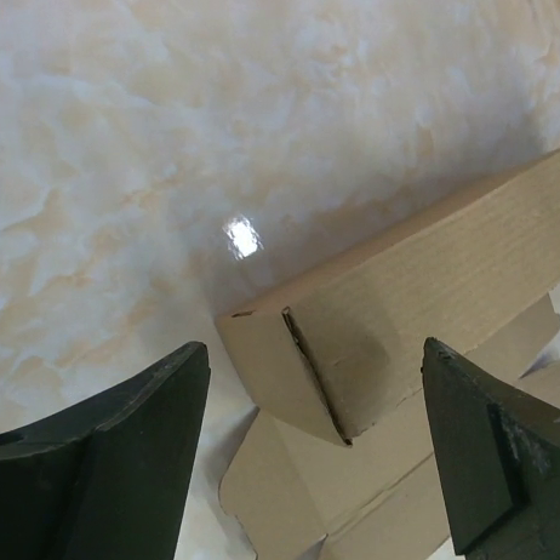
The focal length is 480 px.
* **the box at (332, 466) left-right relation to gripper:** right
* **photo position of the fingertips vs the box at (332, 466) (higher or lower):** higher
